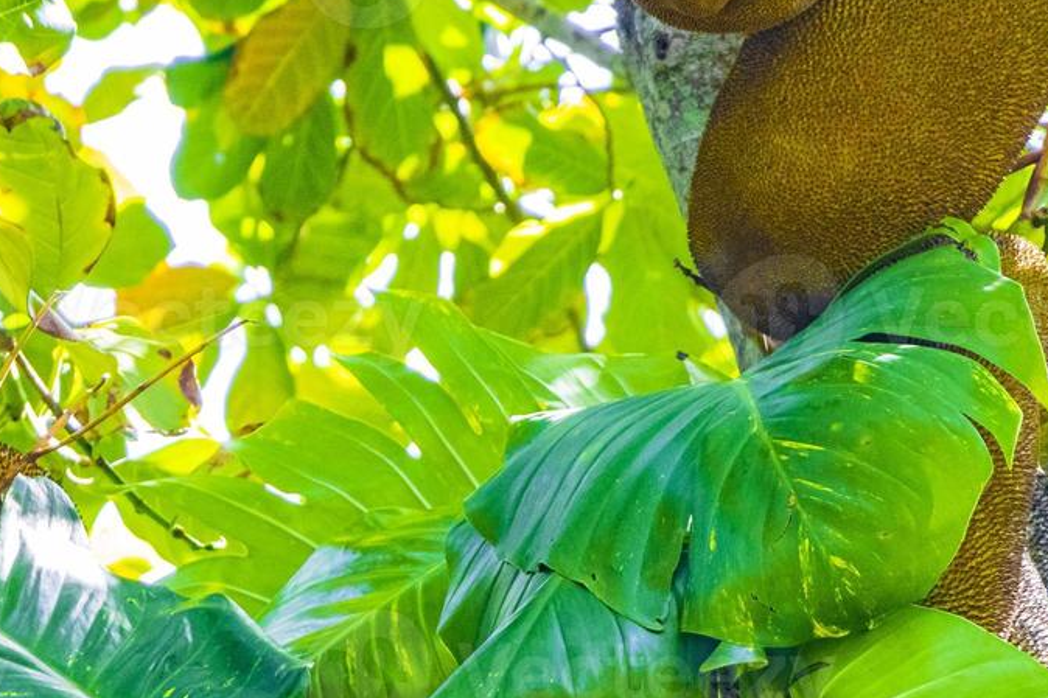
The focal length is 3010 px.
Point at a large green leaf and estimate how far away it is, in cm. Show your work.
Position in the image: (782, 464)
Edges: (493, 591), (1037, 355)
Span in the image = √((1037 − 493)² + (591 − 355)²) = 593 px
Real span ≈ 43.3 cm
Depth = focal length × real span ÷ span in the image = 3010 × 43.3 ÷ 593 = 219.8 cm
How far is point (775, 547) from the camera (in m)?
2.153
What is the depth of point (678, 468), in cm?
221.3
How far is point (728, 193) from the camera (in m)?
2.563
